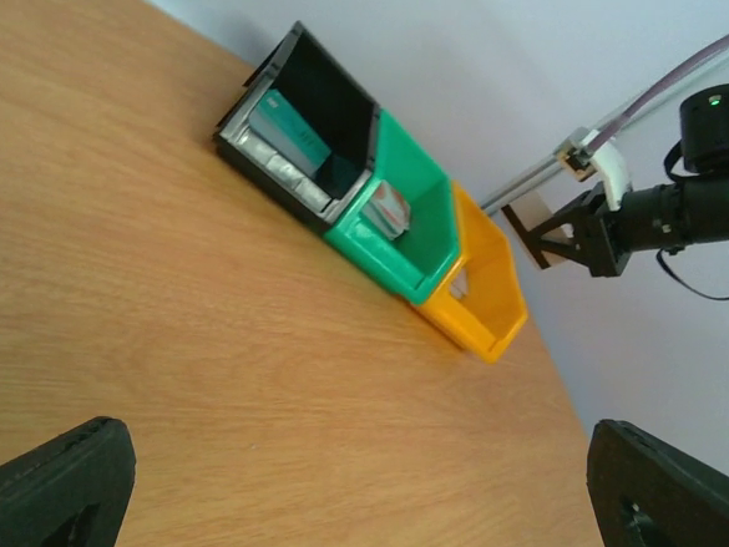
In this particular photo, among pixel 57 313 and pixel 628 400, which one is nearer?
pixel 57 313

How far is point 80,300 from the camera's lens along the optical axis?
0.26 meters

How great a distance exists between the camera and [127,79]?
0.37 m

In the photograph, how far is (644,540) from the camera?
81mm

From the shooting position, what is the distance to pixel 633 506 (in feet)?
0.26

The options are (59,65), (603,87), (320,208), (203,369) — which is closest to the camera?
(203,369)

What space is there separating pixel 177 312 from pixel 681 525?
27.8 cm

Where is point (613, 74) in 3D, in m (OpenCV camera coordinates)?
(0.366, -0.293, 0.717)

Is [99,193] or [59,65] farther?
[59,65]

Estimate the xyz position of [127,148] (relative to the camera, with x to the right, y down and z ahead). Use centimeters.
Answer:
(-16.4, -8.6, 33.4)

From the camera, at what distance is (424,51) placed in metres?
0.59

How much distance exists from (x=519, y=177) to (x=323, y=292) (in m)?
0.60

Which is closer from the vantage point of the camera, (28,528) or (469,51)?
(28,528)

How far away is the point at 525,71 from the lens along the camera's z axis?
26.27 inches

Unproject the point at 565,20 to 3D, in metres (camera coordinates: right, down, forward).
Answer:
(0.250, -0.316, 0.608)

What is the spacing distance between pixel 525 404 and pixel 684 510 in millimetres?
572

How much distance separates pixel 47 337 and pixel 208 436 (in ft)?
0.32

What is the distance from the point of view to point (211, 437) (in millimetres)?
270

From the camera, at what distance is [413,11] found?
54.4 cm

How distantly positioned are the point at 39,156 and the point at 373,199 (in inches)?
12.48

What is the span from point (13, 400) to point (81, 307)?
59mm

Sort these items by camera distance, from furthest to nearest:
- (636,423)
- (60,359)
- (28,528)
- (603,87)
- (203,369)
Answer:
1. (603,87)
2. (636,423)
3. (203,369)
4. (60,359)
5. (28,528)

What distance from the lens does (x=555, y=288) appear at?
81.3 centimetres
